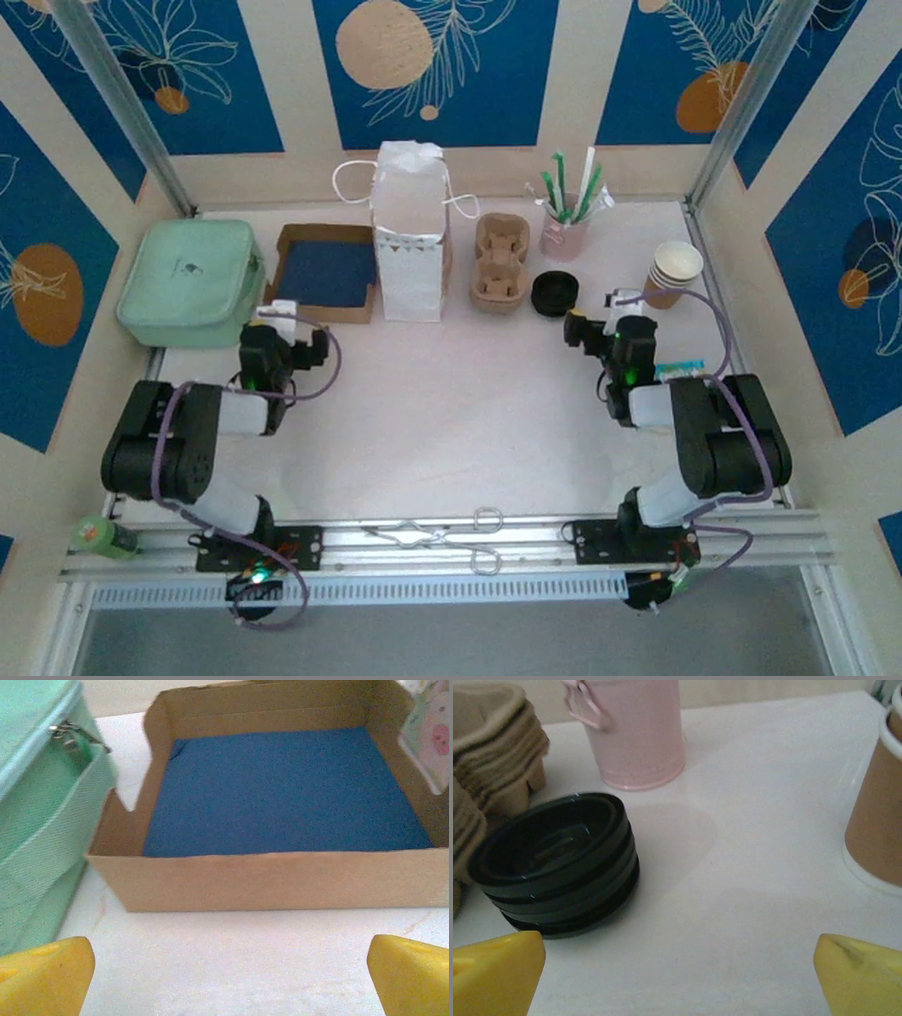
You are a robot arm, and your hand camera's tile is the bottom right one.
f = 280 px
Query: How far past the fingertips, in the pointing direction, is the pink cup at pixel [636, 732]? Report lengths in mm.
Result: about 170 mm
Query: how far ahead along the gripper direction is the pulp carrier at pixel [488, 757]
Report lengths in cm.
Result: about 12.8 cm
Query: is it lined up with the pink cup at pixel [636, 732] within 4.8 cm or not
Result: no
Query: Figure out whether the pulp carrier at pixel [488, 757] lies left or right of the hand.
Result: left
